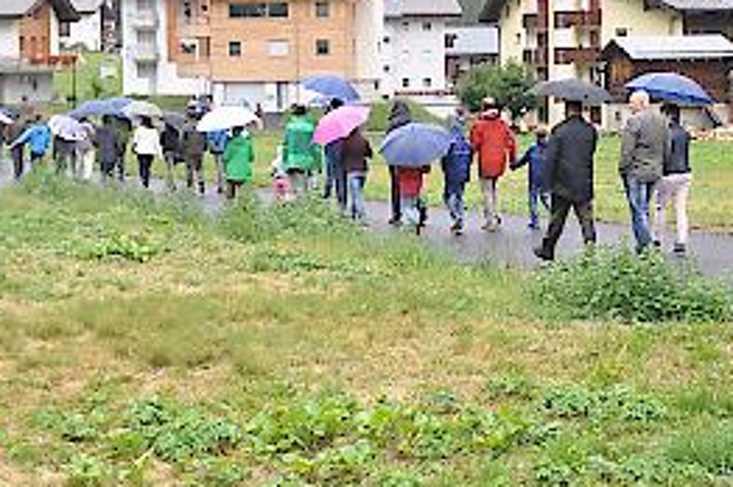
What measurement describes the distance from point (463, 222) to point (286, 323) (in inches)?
365

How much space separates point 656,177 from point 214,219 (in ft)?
24.2

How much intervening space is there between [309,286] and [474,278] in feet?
5.88

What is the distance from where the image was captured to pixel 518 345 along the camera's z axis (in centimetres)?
1097

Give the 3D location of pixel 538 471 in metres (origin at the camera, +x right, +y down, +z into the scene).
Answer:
(0.93, 1.22, 7.57)

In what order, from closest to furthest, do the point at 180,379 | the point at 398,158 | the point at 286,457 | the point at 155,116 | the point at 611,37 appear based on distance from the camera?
the point at 286,457, the point at 180,379, the point at 398,158, the point at 155,116, the point at 611,37

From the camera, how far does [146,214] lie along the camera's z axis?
21.8m

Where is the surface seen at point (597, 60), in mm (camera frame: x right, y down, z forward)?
(10673, -8465, 63350)

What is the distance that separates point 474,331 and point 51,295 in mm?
4636

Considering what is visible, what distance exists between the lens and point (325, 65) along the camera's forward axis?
229 feet

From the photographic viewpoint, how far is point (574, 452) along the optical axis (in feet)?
25.9

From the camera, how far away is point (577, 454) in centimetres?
785

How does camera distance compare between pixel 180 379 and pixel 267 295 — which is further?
pixel 267 295

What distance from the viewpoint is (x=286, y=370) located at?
33.8 ft

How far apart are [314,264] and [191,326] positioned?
413 centimetres

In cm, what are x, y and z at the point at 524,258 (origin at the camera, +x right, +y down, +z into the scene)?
(199, 19, 1748)

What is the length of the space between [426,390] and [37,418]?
2587 mm

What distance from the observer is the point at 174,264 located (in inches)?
633

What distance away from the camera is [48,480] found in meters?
7.86

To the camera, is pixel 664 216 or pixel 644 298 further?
pixel 664 216

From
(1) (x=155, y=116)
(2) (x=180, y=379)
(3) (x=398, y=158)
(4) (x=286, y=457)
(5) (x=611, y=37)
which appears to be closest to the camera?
(4) (x=286, y=457)

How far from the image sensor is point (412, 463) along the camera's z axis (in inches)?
317

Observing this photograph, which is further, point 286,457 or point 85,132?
point 85,132
